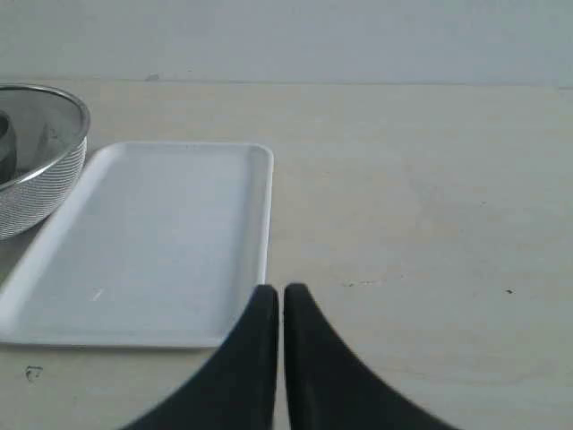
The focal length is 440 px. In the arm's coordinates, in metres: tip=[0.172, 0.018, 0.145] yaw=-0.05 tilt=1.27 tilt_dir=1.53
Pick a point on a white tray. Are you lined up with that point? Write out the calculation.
White tray: pixel (153, 237)
Spot straight below the gripper: below the picture
Gap right in the picture ≈ -0.111 m
Gap up in the picture ≈ 0.204 m
Picture right, in the arm's axes = (cos(yaw), sin(yaw)) = (cos(-0.05), sin(-0.05)) = (0.999, -0.050)
Picture up, in the arm's axes = (-sin(yaw), cos(yaw)) = (0.050, 0.999)
Move = gap right × picture right + gap up × picture up = -0.111 × (0.999, -0.050) + 0.204 × (0.050, 0.999) = (-0.101, 0.209) m
Goal = tip + move = (0.172, 0.018) + (-0.101, 0.209) = (0.071, 0.227) m
Length of the move = √((-0.101)² + 0.209²) = 0.232 m
Lined up (within 0.02 m)? 0.232 ≥ 0.02, so no
